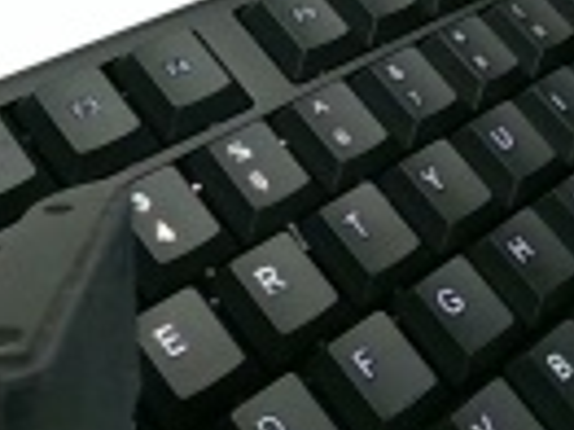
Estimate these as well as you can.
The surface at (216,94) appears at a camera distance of 6.4 in.
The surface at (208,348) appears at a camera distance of 5.5 in.
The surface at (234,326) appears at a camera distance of 5.7 in.
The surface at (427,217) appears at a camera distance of 6.5 in.
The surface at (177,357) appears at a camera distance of 5.4 in.
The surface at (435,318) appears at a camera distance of 6.0 in.
